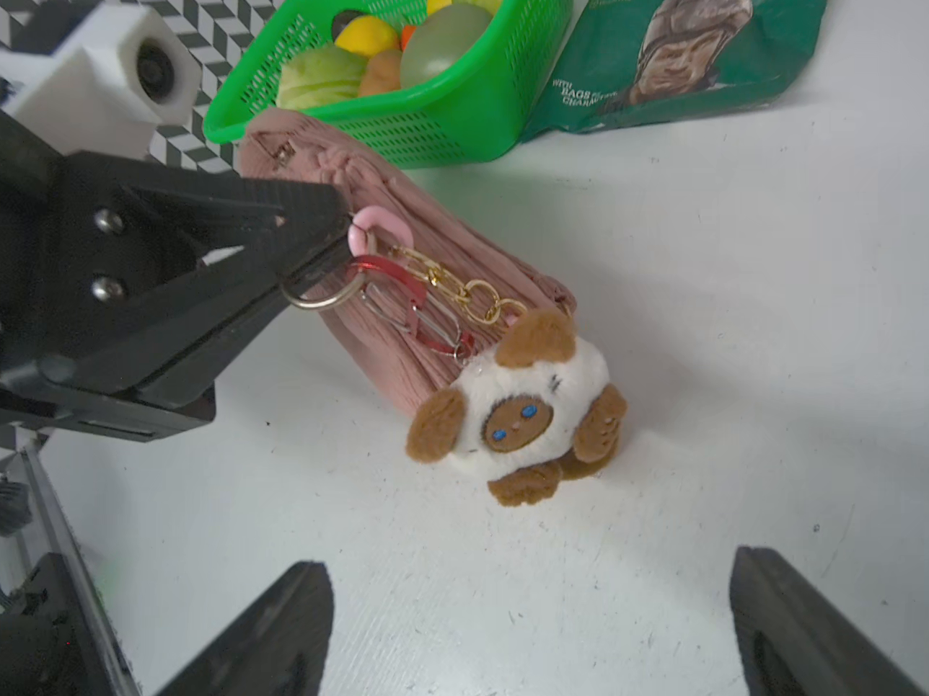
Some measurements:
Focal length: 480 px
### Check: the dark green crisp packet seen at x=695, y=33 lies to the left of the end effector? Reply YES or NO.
NO.

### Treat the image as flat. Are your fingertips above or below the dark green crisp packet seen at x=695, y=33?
Below.

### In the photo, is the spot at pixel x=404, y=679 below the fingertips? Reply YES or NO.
YES.

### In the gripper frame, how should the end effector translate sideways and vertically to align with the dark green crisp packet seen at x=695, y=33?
0.120 m right / 0.090 m up.

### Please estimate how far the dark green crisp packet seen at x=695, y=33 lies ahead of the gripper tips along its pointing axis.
0.277 m.

